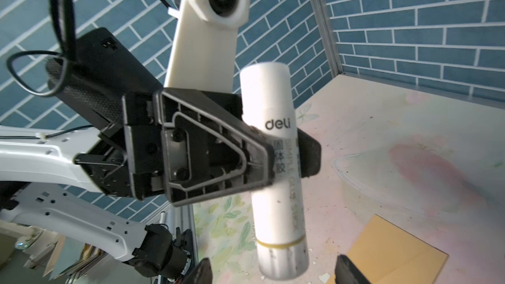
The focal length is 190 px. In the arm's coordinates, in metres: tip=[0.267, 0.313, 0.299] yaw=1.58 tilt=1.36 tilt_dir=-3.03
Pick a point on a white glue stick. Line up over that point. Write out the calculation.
White glue stick: pixel (265, 78)
Where the gripper would land: (268, 266)
Offset right in the picture ≈ 0.030 m
Offset up in the picture ≈ 0.045 m
Picture right, in the arm's axes = (cos(yaw), sin(yaw)) = (cos(1.58), sin(1.58)) = (-0.009, 1.000)
Picture up, in the arm's axes = (-sin(yaw), cos(yaw)) = (-1.000, -0.009)
Move = offset right * picture right + offset up * picture up = 0.030 * (-0.009, 1.000) + 0.045 * (-1.000, -0.009) = (-0.045, 0.030) m
New position = tip + move = (0.267, 0.313) + (-0.045, 0.030) = (0.222, 0.343) m
Distance to move = sqrt((-0.045)^2 + 0.030^2) = 0.054 m
Lined up before the move (within 0.02 m)? 0.054 >= 0.02, so no
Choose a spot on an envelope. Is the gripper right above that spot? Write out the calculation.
Envelope: pixel (400, 263)
Where the gripper would land: (268, 266)
Offset right in the picture ≈ 0.089 m
Offset up in the picture ≈ 0.085 m
Picture right, in the arm's axes = (cos(yaw), sin(yaw)) = (cos(1.58), sin(1.58)) = (-0.009, 1.000)
Picture up, in the arm's axes = (-sin(yaw), cos(yaw)) = (-1.000, -0.009)
Move = offset right * picture right + offset up * picture up = 0.089 * (-0.009, 1.000) + 0.085 * (-1.000, -0.009) = (-0.086, 0.088) m
New position = tip + move = (0.267, 0.313) + (-0.086, 0.088) = (0.181, 0.401) m
Distance to move = sqrt((-0.086)^2 + 0.088^2) = 0.123 m
Lined up (within 0.02 m)? 0.123 >= 0.02, so no
